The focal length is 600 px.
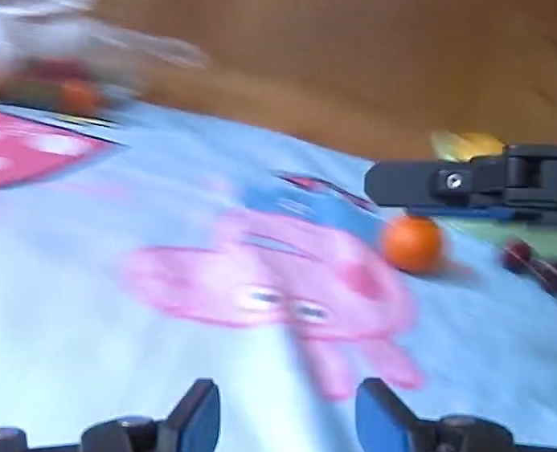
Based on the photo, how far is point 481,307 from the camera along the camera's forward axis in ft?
1.17

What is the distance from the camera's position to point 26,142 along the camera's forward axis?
0.43 meters

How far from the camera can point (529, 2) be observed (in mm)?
543

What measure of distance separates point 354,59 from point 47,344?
47.3cm

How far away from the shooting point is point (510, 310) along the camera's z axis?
0.36 metres

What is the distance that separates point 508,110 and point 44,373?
21.49 inches

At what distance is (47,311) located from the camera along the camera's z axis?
0.845 feet

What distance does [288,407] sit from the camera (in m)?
0.24

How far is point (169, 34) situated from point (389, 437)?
60.2 cm

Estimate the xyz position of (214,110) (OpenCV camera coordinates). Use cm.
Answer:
(-6.9, -12.5, 63.5)

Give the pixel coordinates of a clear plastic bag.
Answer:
(11, 48)

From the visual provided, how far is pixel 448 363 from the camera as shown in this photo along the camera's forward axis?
0.958 feet

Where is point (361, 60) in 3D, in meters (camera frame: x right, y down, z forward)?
(0.086, -0.175, 0.613)

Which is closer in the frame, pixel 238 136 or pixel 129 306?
pixel 129 306

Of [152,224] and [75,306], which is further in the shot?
[152,224]

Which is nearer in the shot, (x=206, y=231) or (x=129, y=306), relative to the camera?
(x=129, y=306)

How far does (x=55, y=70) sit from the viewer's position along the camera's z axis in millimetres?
514

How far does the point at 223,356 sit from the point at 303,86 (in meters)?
0.43

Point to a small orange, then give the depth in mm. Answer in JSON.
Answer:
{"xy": [413, 245], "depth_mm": 366}
